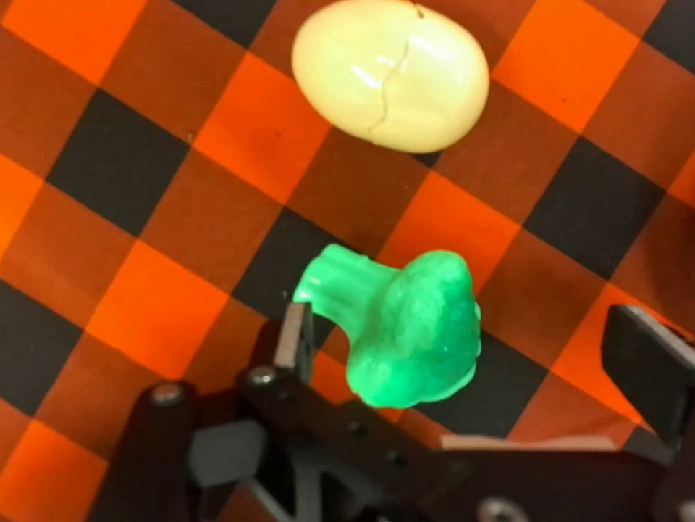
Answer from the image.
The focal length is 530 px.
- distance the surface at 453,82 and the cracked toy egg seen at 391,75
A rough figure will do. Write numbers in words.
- two centimetres
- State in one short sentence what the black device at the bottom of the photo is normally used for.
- It is a gripper, normally used for grasping and picking up objects.
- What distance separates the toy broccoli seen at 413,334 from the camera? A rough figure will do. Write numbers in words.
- sixteen centimetres
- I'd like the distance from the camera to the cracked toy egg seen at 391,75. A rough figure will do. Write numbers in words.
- sixteen centimetres
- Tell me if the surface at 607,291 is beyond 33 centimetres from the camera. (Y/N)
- N
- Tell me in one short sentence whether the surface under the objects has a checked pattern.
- Yes, the surface has a checked pattern.
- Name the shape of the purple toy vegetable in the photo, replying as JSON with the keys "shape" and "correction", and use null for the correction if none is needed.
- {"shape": "broccoli floret", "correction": "The toy vegetable is green, not purple."}
